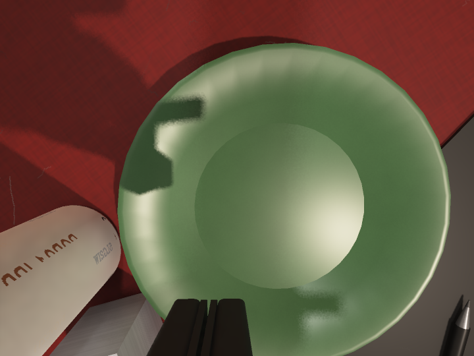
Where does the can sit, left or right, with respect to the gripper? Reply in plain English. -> Left, that's it.
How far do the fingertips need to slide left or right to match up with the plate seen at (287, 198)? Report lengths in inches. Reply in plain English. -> My estimate is 1.4 in to the right.
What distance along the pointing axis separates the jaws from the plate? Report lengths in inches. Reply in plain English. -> That'd be 3.8 in.
